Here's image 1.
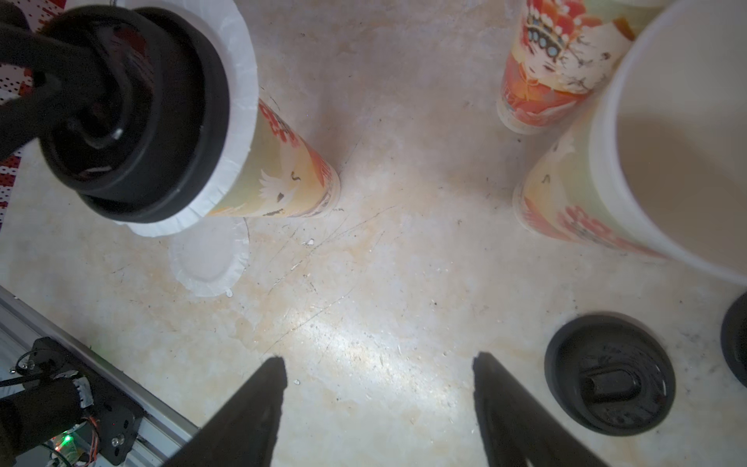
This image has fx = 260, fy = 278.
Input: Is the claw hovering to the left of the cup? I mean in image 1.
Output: yes
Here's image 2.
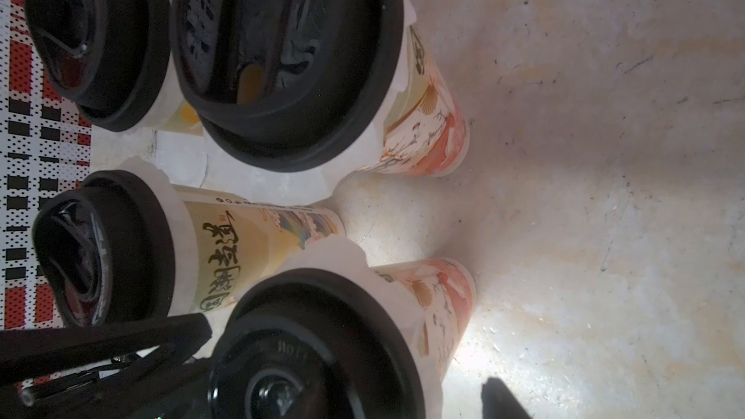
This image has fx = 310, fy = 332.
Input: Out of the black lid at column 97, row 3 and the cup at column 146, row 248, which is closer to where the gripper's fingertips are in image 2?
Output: the cup
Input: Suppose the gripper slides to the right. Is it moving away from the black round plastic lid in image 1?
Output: no
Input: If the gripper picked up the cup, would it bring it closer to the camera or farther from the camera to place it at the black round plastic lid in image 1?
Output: farther
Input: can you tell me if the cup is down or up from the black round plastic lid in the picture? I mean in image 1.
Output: up
